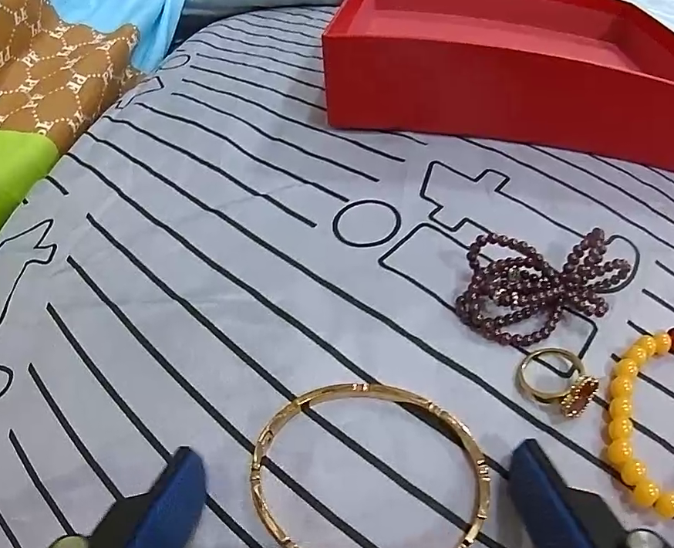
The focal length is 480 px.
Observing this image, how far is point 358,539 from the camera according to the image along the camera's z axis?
0.102 metres

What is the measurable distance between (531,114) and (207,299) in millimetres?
166

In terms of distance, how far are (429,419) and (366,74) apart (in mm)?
153

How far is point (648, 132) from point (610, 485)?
17.7 centimetres

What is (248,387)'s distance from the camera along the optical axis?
13.3 centimetres

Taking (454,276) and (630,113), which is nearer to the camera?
(454,276)

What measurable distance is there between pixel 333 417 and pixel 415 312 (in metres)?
0.044

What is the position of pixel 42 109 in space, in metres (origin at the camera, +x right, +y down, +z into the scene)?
(-0.191, -0.111, 0.253)

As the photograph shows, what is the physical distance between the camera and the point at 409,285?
157 millimetres

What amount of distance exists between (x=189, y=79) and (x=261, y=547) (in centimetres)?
28.4

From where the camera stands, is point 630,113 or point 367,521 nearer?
point 367,521

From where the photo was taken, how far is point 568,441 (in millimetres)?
116

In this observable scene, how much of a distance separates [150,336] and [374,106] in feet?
0.472

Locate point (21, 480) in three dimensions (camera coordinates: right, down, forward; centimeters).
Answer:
(-9.7, 5.9, 11.0)

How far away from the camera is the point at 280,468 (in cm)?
11.6

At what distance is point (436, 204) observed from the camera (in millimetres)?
186

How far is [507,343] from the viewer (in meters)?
0.139

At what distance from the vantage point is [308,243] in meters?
0.173

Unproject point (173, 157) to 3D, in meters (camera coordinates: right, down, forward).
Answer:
(-0.080, -0.058, 0.219)

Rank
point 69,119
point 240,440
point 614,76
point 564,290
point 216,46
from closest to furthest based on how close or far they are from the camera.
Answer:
point 240,440 → point 564,290 → point 614,76 → point 69,119 → point 216,46

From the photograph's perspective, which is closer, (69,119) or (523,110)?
(523,110)

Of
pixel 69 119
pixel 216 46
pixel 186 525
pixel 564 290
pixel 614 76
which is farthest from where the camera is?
pixel 216 46

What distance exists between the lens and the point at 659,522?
0.095 metres
